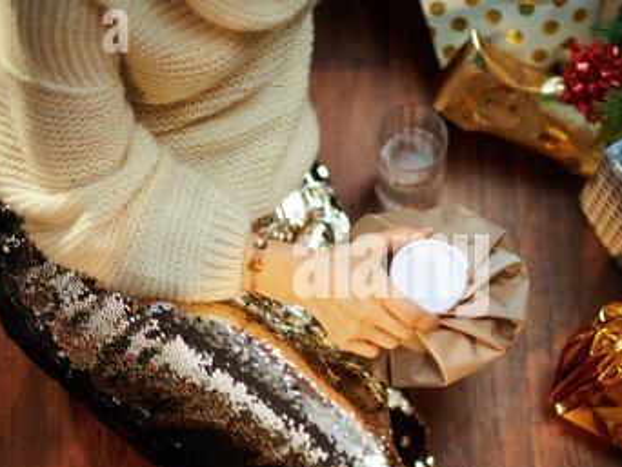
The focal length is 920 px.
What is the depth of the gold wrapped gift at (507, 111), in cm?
138.1
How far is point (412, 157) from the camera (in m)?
1.415
